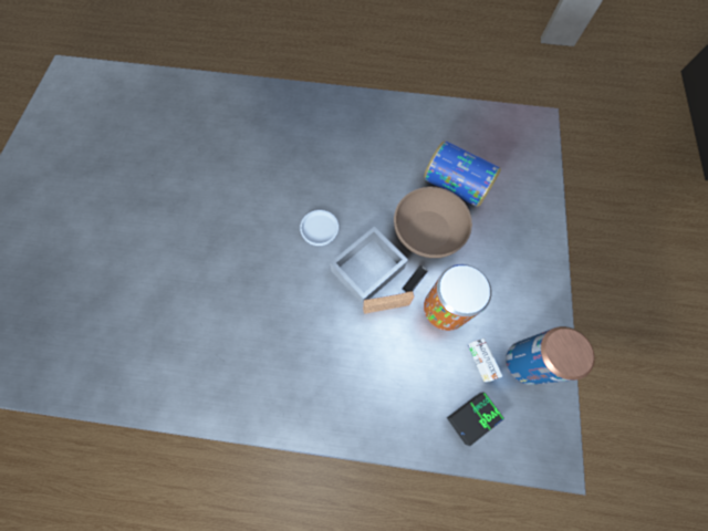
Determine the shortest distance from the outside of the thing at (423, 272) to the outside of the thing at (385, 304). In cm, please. 0.8
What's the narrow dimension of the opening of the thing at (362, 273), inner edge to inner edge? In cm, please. 6.6
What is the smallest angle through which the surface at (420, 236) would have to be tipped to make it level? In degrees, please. 0
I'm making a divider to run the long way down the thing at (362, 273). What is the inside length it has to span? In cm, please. 8.3
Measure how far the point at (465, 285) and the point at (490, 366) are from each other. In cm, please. 13.5
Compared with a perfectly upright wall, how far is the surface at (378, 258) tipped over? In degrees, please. 90
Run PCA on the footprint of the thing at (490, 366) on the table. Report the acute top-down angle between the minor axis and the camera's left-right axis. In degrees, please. 20
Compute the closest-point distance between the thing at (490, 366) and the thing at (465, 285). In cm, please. 2.8
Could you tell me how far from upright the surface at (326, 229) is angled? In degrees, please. 90
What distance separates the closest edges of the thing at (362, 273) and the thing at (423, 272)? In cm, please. 1.7
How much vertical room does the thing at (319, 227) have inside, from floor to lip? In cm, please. 0.9
